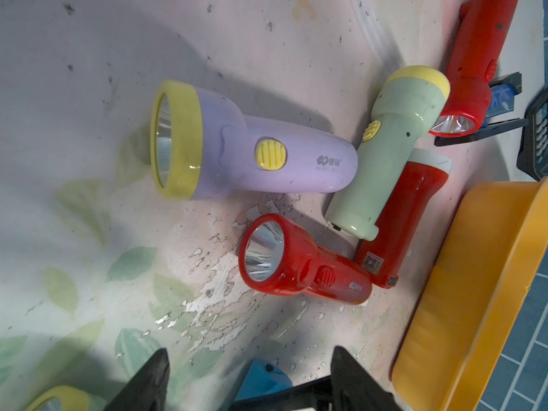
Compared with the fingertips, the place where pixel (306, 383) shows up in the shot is lower.
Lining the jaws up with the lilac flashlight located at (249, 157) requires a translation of 0.000 meters left and 0.064 meters up.
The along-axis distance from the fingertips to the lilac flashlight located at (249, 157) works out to 0.043 meters.
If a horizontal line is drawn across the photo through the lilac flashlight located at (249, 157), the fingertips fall below it.
